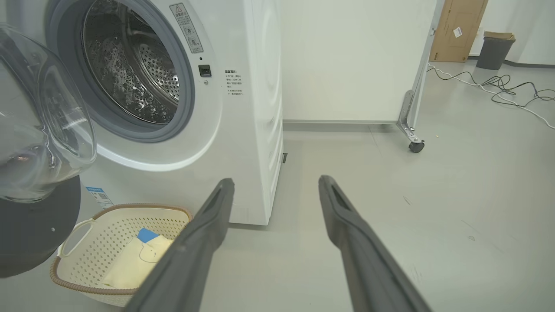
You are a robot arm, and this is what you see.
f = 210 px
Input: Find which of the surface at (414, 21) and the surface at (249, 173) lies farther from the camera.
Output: surface at (414, 21)
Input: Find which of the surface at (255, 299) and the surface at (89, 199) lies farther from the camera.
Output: surface at (89, 199)
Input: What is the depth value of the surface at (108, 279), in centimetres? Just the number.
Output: 44.2
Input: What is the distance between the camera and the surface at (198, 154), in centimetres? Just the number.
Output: 51.5
